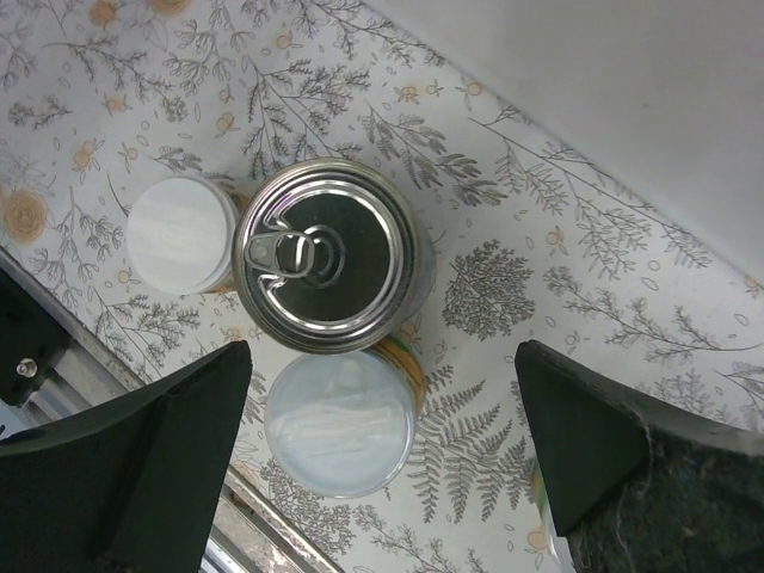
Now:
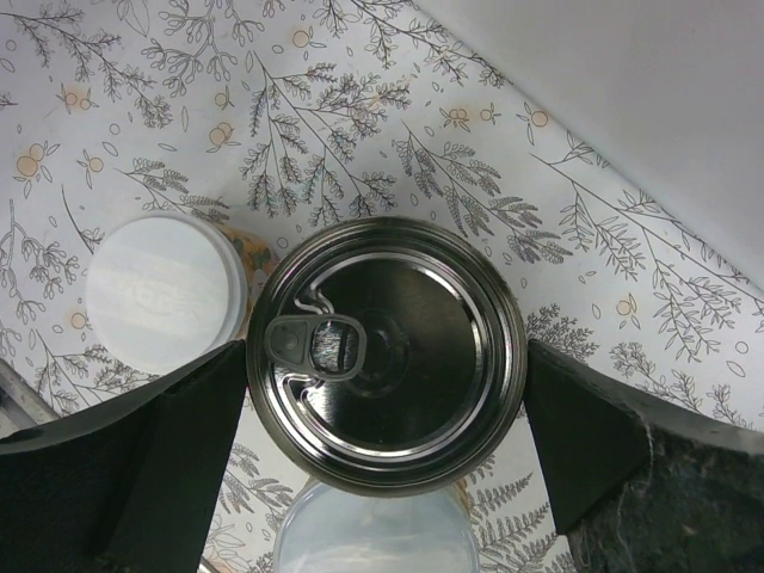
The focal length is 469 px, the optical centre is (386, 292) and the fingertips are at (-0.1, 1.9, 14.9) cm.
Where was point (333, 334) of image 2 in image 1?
[291, 244]
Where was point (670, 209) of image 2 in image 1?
[585, 154]
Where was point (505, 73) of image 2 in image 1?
[444, 54]
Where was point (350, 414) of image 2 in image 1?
[306, 301]
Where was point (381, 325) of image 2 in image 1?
[324, 237]
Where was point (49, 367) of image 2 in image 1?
[103, 314]
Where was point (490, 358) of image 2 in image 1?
[400, 255]
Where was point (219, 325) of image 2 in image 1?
[220, 254]
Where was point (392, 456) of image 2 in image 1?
[337, 329]
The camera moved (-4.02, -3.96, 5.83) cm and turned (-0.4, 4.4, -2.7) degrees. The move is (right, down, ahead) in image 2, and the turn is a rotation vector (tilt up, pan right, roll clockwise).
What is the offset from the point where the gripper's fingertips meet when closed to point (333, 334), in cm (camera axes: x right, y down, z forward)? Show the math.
Same point in image 1: (291, 244)
Lens distortion: small
Without the rotation = (291, 244) rotated by (0.4, -4.4, 2.7) degrees = (255, 234)
Disparity in y = 234 - 334 = -100 px
Pixels from centre = 234 - 292 = -58 px
Depth = (focal length * move down - pixels from centre * move ahead) / disparity = (469 * (-3.96) - (-58) * 5.83) / (-100) = (-1857.24 - (-338.14)) / (-100) = -1519.1 / (-100) = 15.2 cm
Right of the camera = (x - centre x) * depth / focal length = (333 - 386) * 15.2 / 469 = -1.7 cm
Down from the camera = (y - centre y) * depth / focal length = (334 - 292) * 15.2 / 469 = 1.4 cm
Offset = (right, down, depth) - fingertips = (-1.7, 1.4, 15.2) - (-0.1, 1.9, 14.9) = (-1.6, -0.5, 0.3) cm
Would closing now pinch that exact spot? maybe
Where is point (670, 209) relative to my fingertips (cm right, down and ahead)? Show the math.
Same point in image 1: (585, 154)
Lens distortion: small
Without the rotation = (585, 154) rotated by (0.4, -4.4, 2.7) degrees = (550, 163)
Disparity in x = 550 - 670 = -120 px
Pixels from centre = 550 - 386 = 164 px
Depth = (focal length * move right - pixels from centre * move ahead) / disparity = (469 * (-4.02) - 164 * 5.83) / (-120) = (-1885.38 - 956.12) / (-120) = -2841.5 / (-120) = 23.7 cm
Right of the camera: about 14.5 cm
Down from the camera: about -4.2 cm
Offset = (right, down, depth) - fingertips = (14.5, -4.2, 23.7) - (-0.1, 1.9, 14.9) = (14.6, -6.1, 8.8) cm
Would closing now pinch that exact spot? no
